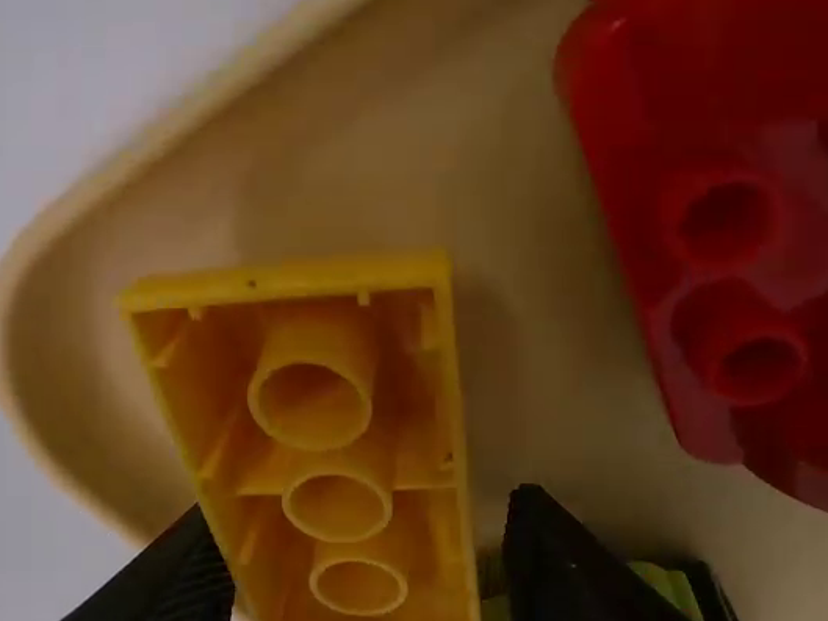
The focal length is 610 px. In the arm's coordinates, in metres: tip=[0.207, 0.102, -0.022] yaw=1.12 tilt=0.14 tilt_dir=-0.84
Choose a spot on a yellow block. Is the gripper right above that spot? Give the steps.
Yellow block: pixel (373, 468)
Where the gripper would land: (373, 523)
Error right in the image ≈ 0.000 m
Error up in the image ≈ 0.028 m
Image right, in the arm's axes = (cos(yaw), sin(yaw)) = (cos(1.12), sin(1.12)) = (0.436, 0.900)
Image up, in the arm's axes = (-sin(yaw), cos(yaw)) = (-0.900, 0.436)
Move = error right × image right + error up × image up = 0.000 × (0.436, 0.900) + 0.028 × (-0.900, 0.436) = (-0.025, 0.012) m
Goal = tip + move = (0.207, 0.102) + (-0.025, 0.012) = (0.182, 0.114) m
Distance to move = √((-0.025)² + 0.012²) = 0.028 m
Lined up (within 0.02 m)? 0.028 ≥ 0.02, so no
